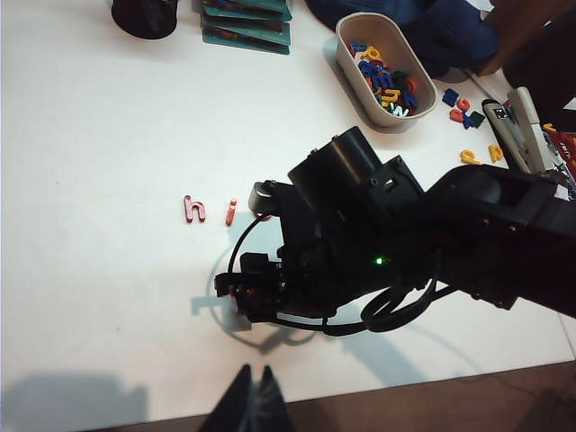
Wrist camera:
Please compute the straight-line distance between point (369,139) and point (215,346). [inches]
14.4 in
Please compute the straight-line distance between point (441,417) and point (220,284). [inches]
48.1 in
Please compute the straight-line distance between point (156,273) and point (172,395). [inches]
4.7 in
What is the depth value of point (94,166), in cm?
45.0 cm
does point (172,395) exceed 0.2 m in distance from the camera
yes
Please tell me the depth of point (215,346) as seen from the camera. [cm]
40.8 cm
